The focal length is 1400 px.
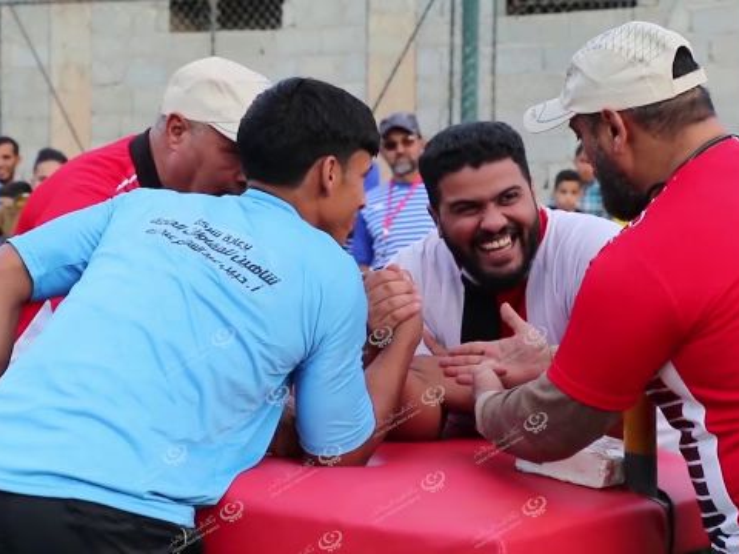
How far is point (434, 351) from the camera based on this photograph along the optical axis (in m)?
3.52

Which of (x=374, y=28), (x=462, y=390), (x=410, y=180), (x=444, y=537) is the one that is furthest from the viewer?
(x=374, y=28)

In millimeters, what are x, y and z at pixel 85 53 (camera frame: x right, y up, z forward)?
(-2607, 2056, 12771)

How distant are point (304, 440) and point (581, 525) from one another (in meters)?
0.56

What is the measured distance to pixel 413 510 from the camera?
8.20 feet

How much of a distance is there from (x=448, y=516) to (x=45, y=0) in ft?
34.5

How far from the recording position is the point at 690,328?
7.92 feet

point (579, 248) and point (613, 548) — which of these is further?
point (579, 248)

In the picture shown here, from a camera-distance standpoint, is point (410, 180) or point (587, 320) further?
point (410, 180)

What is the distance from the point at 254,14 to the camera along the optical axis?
12.5m

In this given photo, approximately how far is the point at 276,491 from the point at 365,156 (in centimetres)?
69

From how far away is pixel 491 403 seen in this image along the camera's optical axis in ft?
9.26

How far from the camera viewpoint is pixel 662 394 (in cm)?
261

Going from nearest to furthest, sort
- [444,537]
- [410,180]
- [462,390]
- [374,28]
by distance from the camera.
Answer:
[444,537] → [462,390] → [410,180] → [374,28]

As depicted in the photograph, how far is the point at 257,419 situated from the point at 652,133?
0.91 meters

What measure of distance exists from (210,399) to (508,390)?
29.7 inches

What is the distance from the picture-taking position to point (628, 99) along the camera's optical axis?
8.57 feet

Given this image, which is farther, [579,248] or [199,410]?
[579,248]

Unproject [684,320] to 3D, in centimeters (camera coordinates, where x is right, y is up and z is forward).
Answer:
(54, -8, 240)

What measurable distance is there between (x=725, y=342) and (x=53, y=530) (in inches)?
46.7

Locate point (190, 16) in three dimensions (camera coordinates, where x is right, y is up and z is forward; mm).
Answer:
(-1651, 2403, 12829)

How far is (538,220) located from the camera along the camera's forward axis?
367 cm

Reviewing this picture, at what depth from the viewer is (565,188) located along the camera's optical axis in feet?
31.6
